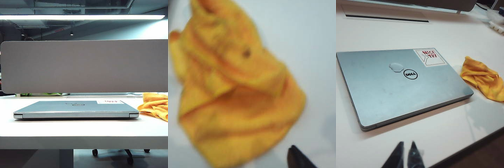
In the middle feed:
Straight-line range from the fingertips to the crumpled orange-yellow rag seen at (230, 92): 15cm.
